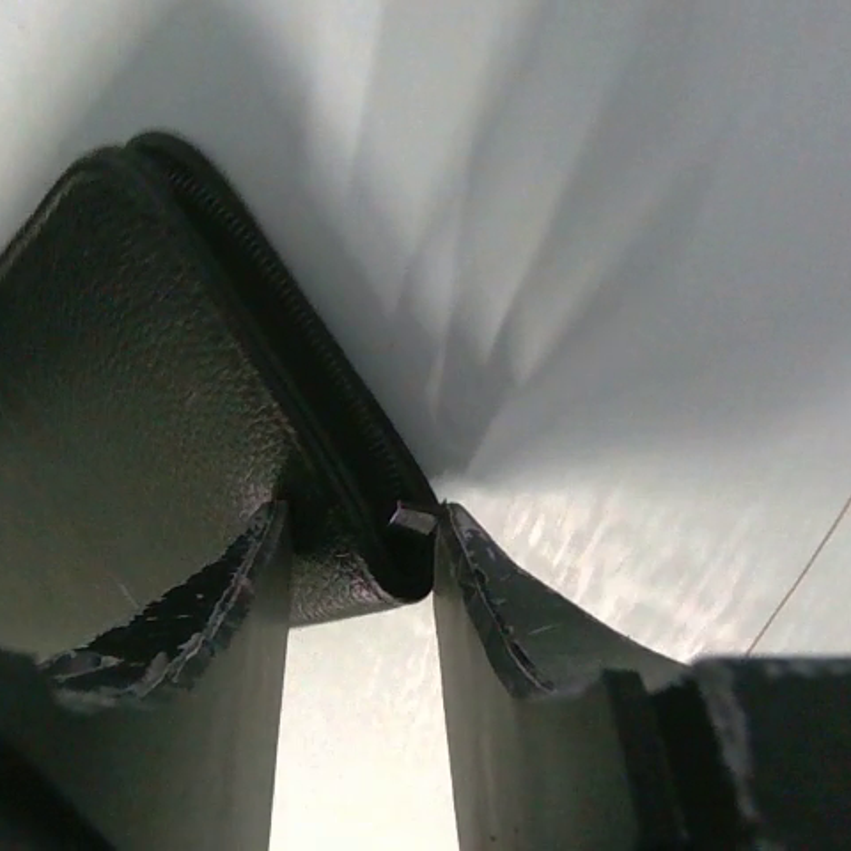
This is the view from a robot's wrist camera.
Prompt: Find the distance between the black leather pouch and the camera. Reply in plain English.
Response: About 0.163 m from the camera.

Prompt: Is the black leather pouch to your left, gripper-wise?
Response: yes

